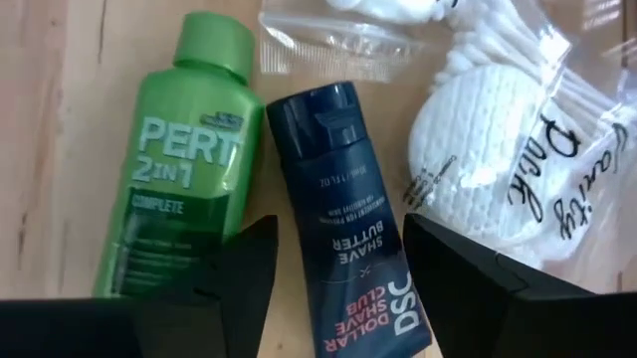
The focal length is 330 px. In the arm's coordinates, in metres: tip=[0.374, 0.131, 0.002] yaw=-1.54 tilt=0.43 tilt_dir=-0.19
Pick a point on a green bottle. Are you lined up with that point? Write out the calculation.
Green bottle: pixel (193, 142)
Spot straight below the gripper: (348, 232)
Error right in the picture ≈ -0.046 m
Error up in the picture ≈ 0.025 m
Picture right, in the arm's axes = (cos(yaw), sin(yaw)) = (cos(-1.54), sin(-1.54)) = (0.031, -1.000)
Picture up, in the arm's axes = (-sin(yaw), cos(yaw)) = (1.000, 0.031)
Move = error right * picture right + error up * picture up = -0.046 * (0.031, -1.000) + 0.025 * (1.000, 0.031) = (0.024, 0.047) m
New position = tip + move = (0.374, 0.131) + (0.024, 0.047) = (0.398, 0.178) m
Distance to move = sqrt(0.024^2 + 0.047^2) = 0.053 m
Lined up (within 0.02 m)? 0.053 >= 0.02, so no
